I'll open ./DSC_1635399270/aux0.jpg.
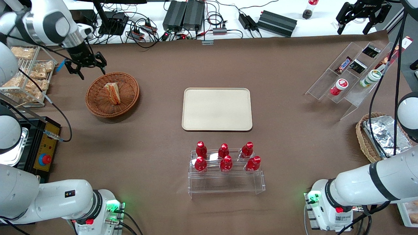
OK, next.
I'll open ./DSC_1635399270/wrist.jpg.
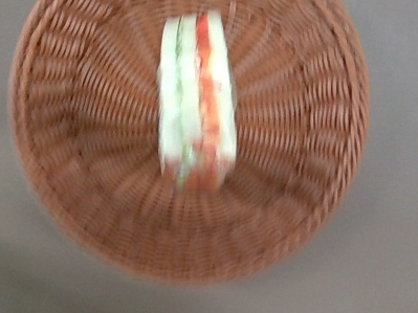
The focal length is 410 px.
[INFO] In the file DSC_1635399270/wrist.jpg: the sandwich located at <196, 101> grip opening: 5cm
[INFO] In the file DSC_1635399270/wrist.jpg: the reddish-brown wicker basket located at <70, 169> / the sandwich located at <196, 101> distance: 16cm
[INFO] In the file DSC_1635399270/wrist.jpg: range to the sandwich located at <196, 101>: 28cm
